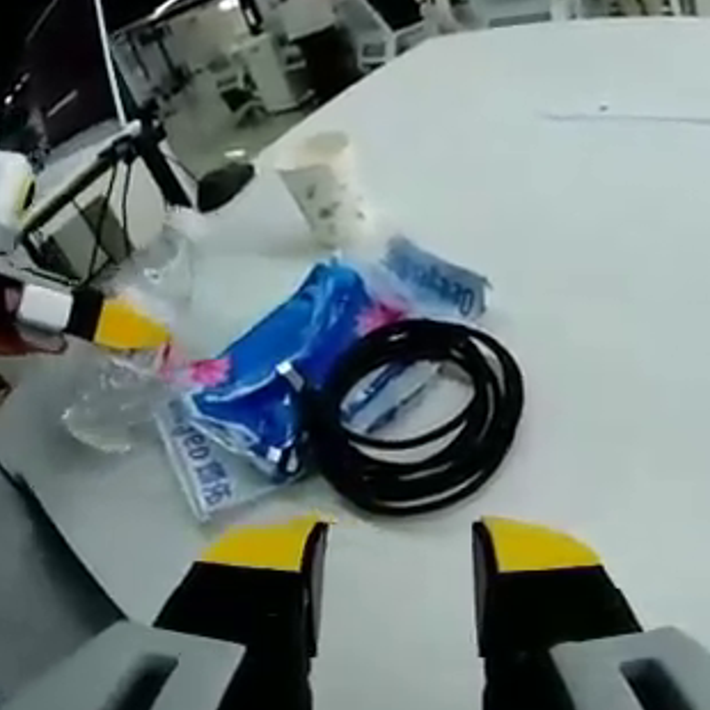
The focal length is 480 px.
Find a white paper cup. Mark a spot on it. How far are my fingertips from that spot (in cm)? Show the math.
Where the fingertips would meet: pixel (427, 489), depth ≈ 12.8 cm
White paper cup: pixel (319, 170), depth ≈ 36.0 cm
Ahead = object depth − fingertip depth = 36.0 − 12.8 = 23.2 cm
Right of the fingertips ≈ -6.3 cm
Down from the fingertips ≈ -14.8 cm
Total distance = √(ahead² + right² + down²) = √(23.2² + (-6.3)² + (-14.8)²) = 28.2 cm
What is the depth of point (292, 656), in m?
0.055
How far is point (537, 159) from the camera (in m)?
0.425
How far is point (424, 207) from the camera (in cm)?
41.7
